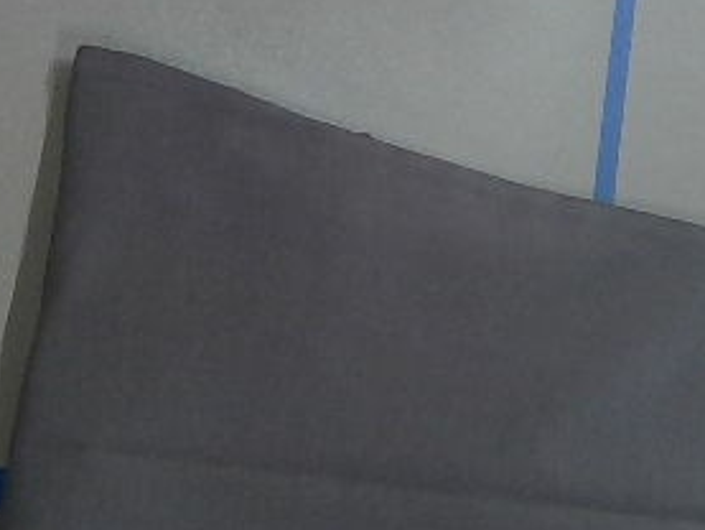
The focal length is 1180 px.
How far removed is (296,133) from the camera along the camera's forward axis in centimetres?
35.9

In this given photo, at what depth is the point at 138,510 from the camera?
12.28 inches

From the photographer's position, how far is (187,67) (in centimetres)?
34.0

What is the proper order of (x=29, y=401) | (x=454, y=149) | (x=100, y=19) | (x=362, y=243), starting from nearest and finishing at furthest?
(x=29, y=401)
(x=100, y=19)
(x=362, y=243)
(x=454, y=149)

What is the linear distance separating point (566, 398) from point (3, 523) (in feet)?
0.648

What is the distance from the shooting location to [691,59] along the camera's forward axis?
1.556 feet

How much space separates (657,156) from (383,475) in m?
0.175

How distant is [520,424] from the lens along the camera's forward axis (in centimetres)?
39.6

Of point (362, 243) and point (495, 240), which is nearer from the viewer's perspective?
point (362, 243)

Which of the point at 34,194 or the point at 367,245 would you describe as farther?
the point at 367,245

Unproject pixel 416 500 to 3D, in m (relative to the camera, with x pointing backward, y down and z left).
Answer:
(-0.367, 0.071, -0.019)

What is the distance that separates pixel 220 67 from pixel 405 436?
12.5 centimetres

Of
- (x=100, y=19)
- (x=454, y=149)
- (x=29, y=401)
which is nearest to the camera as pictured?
(x=29, y=401)

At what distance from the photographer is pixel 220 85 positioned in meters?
0.345

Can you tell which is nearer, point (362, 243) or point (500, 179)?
point (362, 243)

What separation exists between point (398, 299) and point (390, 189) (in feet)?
0.114

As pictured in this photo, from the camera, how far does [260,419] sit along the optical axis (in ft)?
1.109

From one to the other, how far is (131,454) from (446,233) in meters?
0.132

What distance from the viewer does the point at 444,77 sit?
0.398m

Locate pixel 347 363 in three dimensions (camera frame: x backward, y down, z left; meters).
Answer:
(-0.358, 0.029, 0.002)

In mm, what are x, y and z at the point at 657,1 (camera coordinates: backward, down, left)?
(-468, -103, -119)

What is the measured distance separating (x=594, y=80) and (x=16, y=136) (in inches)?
8.86

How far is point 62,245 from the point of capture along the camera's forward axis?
1.014 feet
